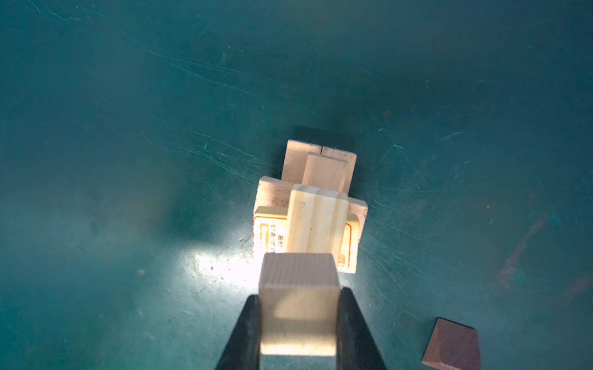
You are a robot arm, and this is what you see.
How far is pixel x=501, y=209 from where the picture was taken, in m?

0.184 m.

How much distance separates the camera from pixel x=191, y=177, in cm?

20.0 cm.

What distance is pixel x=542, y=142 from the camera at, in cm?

17.3 cm.

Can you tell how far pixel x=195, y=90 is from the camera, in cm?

18.5 cm.

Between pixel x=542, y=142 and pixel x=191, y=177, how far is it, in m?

0.257 m.

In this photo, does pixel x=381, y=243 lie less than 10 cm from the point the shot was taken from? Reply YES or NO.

NO.

